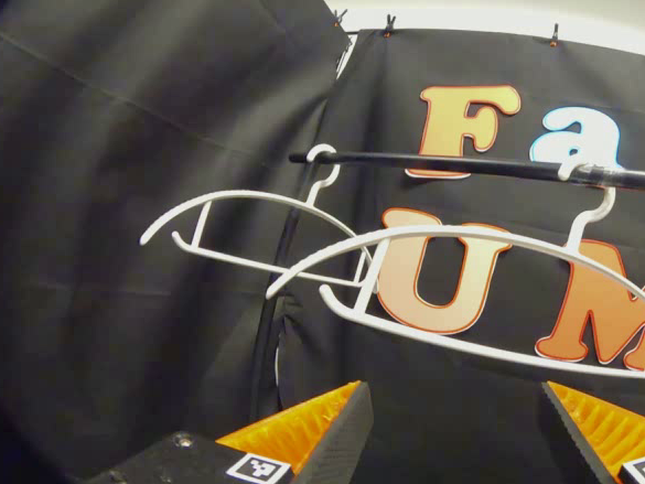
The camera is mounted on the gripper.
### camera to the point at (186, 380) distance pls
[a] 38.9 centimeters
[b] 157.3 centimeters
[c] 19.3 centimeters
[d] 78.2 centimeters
[d]

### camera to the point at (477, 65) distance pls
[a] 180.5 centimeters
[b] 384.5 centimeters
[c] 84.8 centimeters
[c]

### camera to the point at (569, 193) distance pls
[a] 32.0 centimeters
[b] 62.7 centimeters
[b]

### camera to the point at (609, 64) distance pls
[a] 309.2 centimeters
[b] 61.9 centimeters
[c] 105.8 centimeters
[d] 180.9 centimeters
[b]

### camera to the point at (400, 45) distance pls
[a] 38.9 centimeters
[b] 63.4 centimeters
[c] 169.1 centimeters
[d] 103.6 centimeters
[d]

